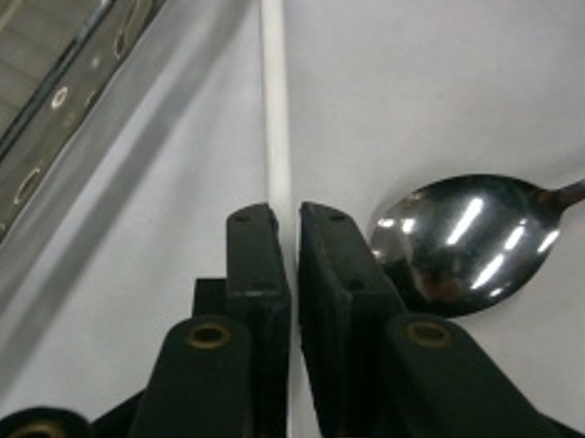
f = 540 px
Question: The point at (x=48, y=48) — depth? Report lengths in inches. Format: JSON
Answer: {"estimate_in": 4.5}

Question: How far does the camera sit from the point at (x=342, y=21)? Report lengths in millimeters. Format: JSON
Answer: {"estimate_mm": 175}

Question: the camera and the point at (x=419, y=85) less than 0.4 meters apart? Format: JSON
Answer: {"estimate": true}

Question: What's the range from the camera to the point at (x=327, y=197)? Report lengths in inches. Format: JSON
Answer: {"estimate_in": 6.3}

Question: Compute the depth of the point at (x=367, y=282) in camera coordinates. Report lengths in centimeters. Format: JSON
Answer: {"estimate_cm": 7.9}

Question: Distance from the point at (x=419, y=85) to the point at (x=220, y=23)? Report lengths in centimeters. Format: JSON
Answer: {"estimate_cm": 6.6}

